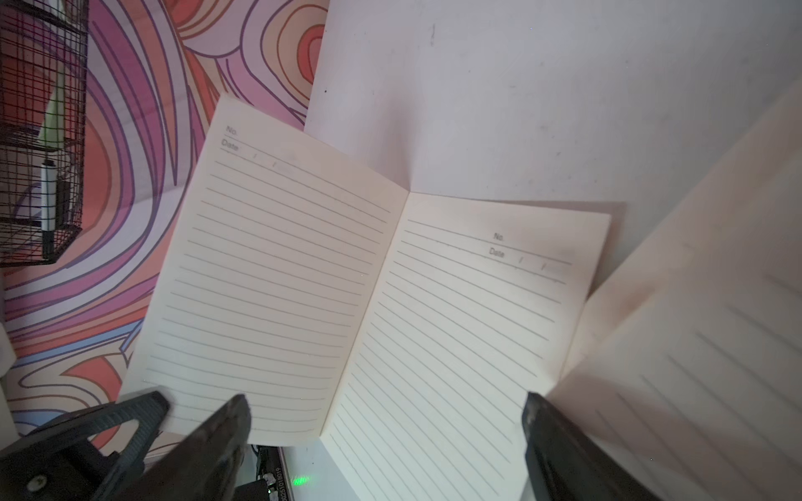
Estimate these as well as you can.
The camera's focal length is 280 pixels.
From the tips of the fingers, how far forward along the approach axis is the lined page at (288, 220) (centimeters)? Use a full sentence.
The gripper's remaining advance to be level with the lined page at (288, 220) is 12.4 centimeters.

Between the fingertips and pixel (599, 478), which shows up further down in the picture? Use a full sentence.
In the picture, pixel (599, 478) appears further down.

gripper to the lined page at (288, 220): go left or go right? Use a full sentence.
With the gripper as reference, the lined page at (288, 220) sits to the left.

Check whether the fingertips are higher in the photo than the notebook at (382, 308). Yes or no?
No.

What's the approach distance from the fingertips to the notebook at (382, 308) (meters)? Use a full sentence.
The notebook at (382, 308) lies ahead of the gripper tips, along the gripper axis, by 0.127 meters.

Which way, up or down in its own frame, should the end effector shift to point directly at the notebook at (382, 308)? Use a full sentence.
To aim directly at the notebook at (382, 308), the end effector must shift, in its own frame, down.

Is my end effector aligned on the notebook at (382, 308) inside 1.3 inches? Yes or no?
No.

